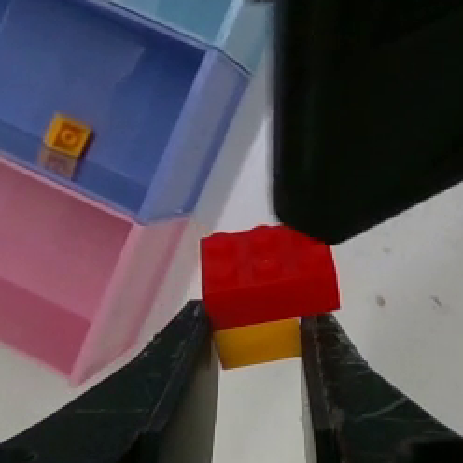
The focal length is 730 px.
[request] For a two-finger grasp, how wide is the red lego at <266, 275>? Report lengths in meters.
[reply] Close to 0.023 m.
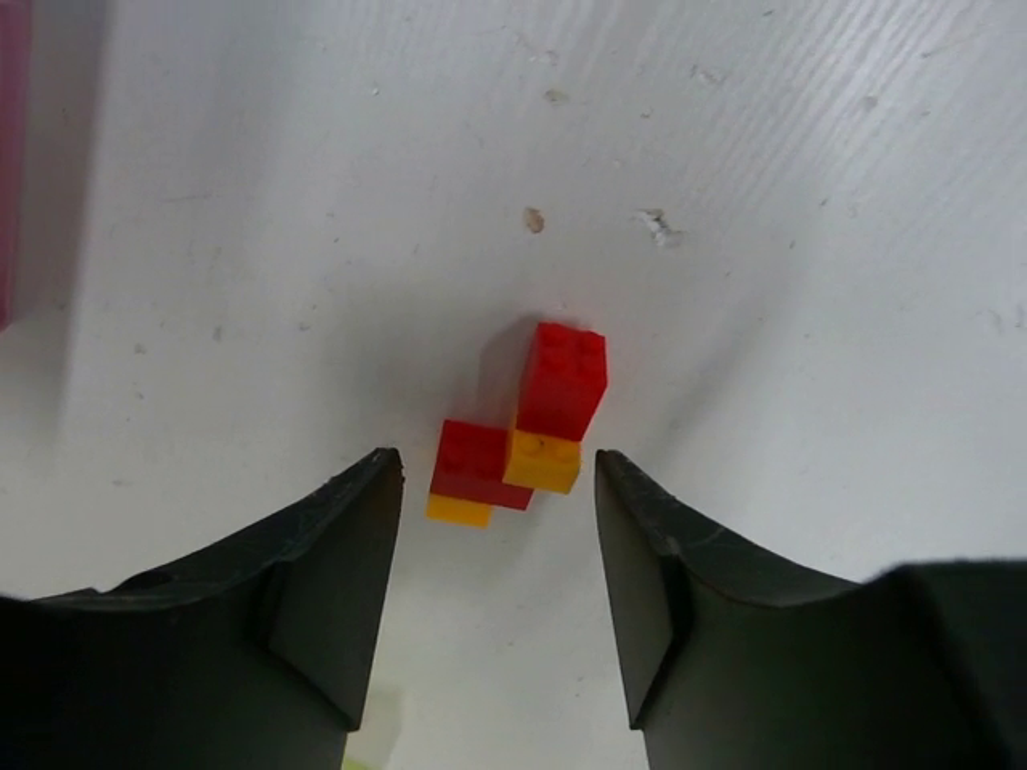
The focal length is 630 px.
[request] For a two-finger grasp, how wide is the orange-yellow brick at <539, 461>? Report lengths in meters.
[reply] Close to 0.017 m.
